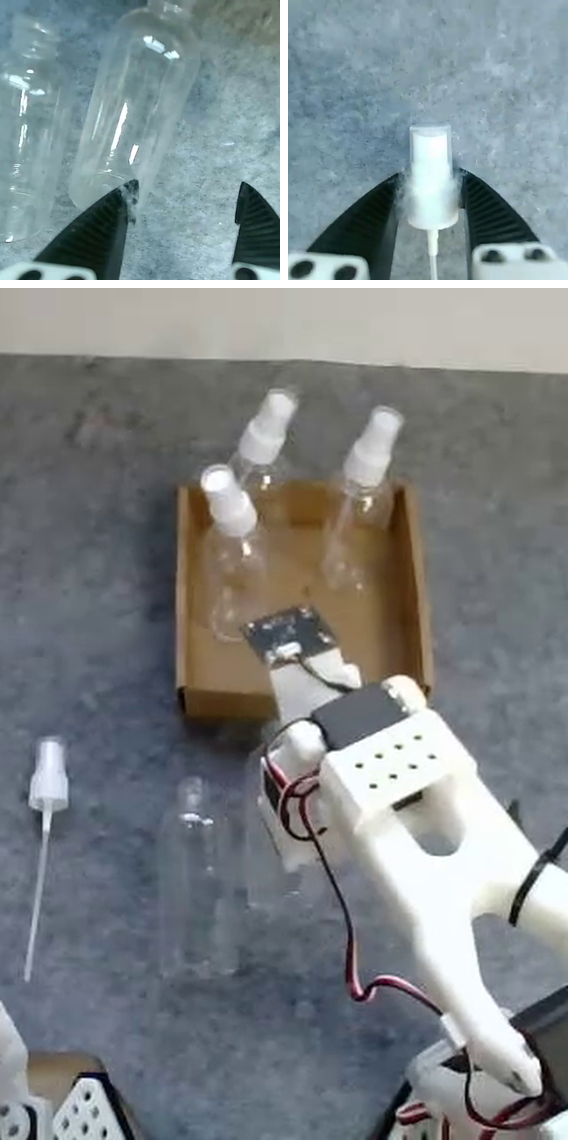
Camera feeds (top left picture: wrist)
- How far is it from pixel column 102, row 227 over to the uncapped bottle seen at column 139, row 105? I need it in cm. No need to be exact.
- Estimated: 7 cm.
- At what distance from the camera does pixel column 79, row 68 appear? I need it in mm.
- Roughly 142 mm.
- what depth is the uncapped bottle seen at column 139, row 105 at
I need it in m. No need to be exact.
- The uncapped bottle seen at column 139, row 105 sits about 0.15 m away.
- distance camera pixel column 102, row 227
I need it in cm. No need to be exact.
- About 9 cm from the camera.
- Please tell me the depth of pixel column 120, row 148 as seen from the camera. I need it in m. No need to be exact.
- Somewhere near 0.16 m.
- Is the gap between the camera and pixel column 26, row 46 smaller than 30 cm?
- Yep
